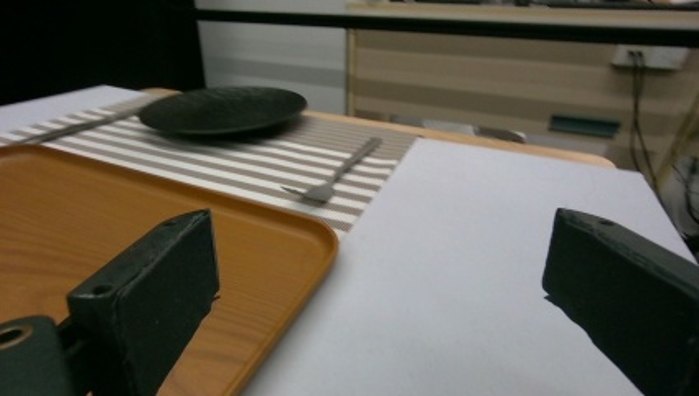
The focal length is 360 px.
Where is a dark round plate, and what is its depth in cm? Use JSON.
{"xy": [229, 109], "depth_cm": 49.4}
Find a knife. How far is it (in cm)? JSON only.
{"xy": [122, 114], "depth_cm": 49.0}
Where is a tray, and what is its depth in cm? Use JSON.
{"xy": [81, 205], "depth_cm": 28.1}
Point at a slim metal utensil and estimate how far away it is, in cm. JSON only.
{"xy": [322, 192], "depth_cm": 31.2}
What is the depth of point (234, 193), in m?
0.307
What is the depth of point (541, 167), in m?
0.371
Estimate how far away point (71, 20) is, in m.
1.082
